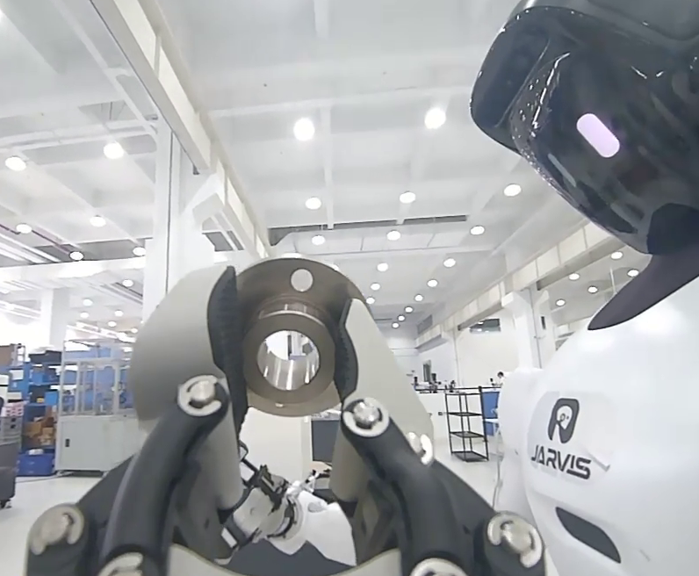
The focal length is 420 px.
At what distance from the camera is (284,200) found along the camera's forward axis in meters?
5.786

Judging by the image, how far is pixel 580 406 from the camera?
29.4 cm

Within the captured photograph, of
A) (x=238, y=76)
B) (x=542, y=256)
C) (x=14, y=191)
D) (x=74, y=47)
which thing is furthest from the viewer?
(x=542, y=256)

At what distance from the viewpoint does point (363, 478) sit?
3.39 inches

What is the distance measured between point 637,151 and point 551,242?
23.632 feet

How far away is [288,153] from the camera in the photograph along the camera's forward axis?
4.778 m

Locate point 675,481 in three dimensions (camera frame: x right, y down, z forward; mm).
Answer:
(165, 98, 222)

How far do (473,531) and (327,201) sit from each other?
5926mm

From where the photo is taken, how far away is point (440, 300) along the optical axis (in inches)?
298.05

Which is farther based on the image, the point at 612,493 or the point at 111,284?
the point at 111,284

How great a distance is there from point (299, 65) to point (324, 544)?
3758 mm

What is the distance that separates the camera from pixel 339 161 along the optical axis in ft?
16.437

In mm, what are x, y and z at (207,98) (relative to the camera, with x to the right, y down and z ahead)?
(-1297, -1753, 3789)

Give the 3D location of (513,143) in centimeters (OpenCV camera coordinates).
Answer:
(15.0, -13.3, 41.9)

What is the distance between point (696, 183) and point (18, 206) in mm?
6450

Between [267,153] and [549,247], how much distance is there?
15.215 ft

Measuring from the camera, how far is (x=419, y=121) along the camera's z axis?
450.3 cm

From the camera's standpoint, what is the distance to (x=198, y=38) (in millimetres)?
3223

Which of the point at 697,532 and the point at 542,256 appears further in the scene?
the point at 542,256

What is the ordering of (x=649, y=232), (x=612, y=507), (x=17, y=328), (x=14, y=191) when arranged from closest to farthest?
(x=612, y=507), (x=649, y=232), (x=14, y=191), (x=17, y=328)

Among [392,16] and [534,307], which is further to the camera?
[534,307]

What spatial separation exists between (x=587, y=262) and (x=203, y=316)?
755.5 centimetres

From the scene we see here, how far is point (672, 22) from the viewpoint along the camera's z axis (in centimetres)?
28.9
